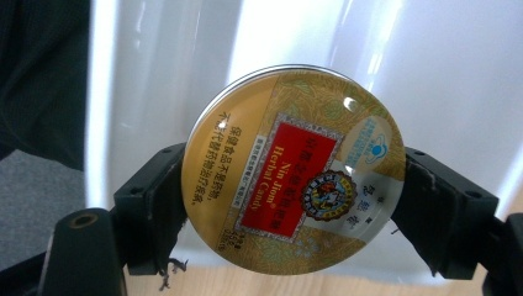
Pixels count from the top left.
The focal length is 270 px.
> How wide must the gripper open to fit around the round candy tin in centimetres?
I'd say 6.8cm.
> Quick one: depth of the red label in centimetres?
Close to 7.9cm.
